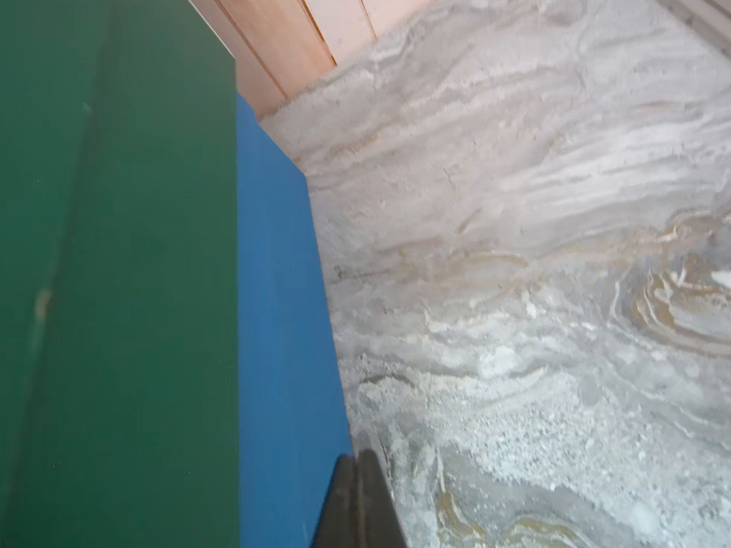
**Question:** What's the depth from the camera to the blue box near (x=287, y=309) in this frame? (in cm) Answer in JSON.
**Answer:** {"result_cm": 22.8}

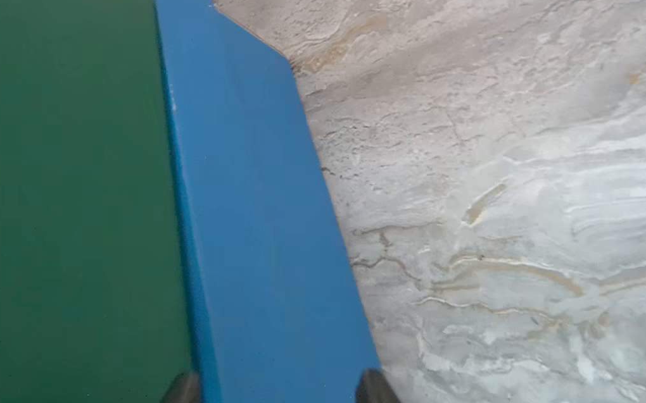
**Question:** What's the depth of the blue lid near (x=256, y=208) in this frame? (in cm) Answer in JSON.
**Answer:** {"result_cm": 17.5}

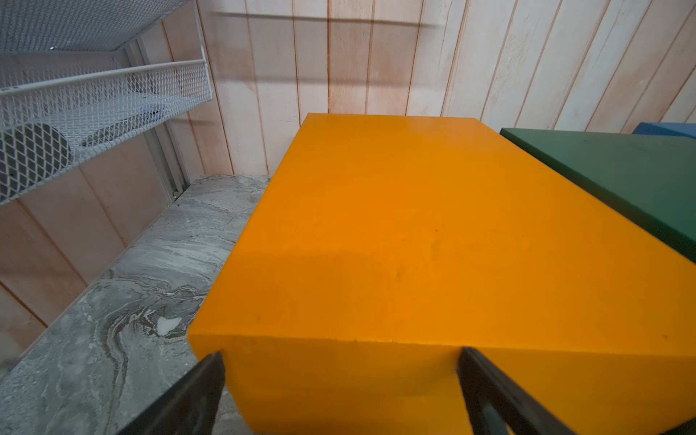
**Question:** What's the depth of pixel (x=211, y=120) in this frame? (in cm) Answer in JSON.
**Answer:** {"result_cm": 42.1}

